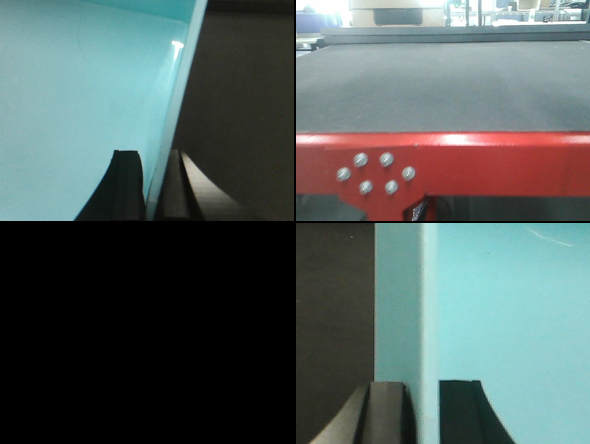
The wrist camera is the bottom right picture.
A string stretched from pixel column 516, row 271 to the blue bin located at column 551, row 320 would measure 0.03 m.
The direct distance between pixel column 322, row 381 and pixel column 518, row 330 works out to 0.42 m.
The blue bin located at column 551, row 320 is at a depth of 0.23 m.
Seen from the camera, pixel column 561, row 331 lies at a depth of 0.23 m.
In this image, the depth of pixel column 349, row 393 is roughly 0.60 m.
